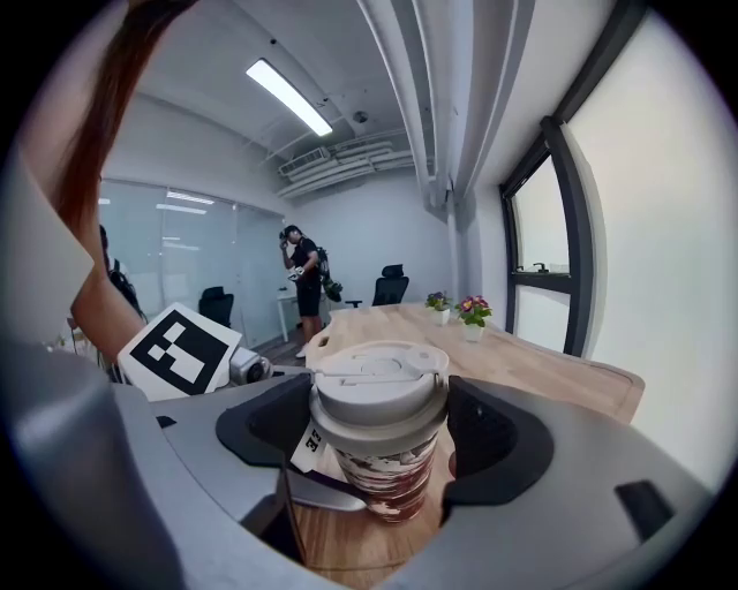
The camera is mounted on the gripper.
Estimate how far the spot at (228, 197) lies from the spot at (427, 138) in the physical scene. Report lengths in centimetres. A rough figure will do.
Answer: Somewhere around 331 centimetres.
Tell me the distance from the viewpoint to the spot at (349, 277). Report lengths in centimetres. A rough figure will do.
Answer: 330 centimetres or so.
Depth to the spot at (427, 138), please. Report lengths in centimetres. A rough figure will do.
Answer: About 214 centimetres from the camera.
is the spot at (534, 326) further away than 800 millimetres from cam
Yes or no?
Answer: yes
